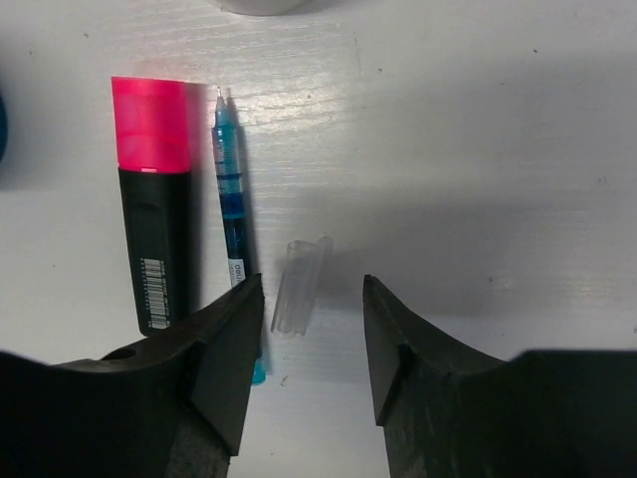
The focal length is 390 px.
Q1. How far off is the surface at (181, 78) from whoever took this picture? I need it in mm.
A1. Approximately 145 millimetres

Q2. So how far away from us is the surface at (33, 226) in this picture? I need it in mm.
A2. Approximately 171 millimetres

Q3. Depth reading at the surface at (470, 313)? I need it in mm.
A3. Approximately 157 millimetres

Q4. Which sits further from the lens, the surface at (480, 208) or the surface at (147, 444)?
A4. The surface at (480, 208)

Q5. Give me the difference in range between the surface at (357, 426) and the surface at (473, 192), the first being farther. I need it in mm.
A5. Approximately 36 millimetres

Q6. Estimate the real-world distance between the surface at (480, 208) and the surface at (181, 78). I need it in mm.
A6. Approximately 122 millimetres

